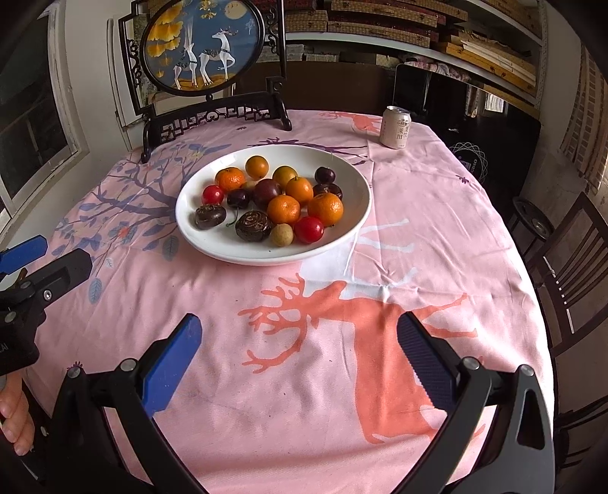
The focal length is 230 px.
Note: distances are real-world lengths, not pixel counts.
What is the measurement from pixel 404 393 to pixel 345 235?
6.32 inches

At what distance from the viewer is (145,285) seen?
0.749 feet

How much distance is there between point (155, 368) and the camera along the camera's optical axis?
0.062m

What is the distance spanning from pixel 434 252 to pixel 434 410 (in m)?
0.183

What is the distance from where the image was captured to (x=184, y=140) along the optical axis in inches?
19.96

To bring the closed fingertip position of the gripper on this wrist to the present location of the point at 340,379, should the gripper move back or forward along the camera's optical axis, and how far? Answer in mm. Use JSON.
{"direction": "forward", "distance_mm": 40}

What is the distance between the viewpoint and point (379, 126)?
0.558 metres

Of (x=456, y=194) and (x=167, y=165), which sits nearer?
(x=456, y=194)

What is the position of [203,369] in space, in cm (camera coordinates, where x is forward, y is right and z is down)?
(17.3, -8.6, 10.7)

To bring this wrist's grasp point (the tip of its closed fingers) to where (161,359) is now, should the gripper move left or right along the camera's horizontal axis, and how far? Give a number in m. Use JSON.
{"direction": "left", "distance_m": 0.053}

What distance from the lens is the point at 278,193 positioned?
28.0 centimetres

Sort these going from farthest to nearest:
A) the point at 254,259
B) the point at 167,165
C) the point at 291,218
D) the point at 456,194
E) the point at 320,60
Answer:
the point at 320,60
the point at 167,165
the point at 456,194
the point at 291,218
the point at 254,259

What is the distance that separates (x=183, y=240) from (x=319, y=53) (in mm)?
1262

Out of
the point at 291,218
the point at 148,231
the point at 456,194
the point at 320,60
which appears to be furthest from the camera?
the point at 320,60

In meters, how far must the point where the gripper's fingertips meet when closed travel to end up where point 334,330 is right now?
0.085

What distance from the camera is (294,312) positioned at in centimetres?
21.4

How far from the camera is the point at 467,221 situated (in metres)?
0.289

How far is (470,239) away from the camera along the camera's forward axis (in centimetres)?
26.4

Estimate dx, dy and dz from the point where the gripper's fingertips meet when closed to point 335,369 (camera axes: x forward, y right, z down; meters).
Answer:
(0.047, 0.028, 0.065)

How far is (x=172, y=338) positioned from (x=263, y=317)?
0.432ft

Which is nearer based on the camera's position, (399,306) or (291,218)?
(399,306)

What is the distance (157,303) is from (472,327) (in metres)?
0.334

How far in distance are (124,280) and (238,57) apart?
1.769ft

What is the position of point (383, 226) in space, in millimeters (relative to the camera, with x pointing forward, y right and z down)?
(286, 105, -27)

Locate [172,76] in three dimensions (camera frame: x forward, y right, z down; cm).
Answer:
(38.4, -31.0, -41.4)

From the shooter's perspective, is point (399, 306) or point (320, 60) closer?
point (399, 306)

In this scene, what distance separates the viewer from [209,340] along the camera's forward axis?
192mm
